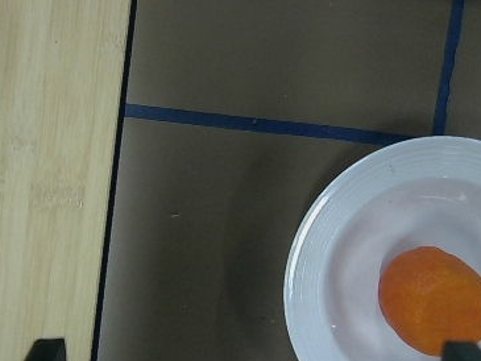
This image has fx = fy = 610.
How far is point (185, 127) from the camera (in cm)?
45.0
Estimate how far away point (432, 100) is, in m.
0.460
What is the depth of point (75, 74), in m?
0.438
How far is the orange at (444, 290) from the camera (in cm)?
41.3
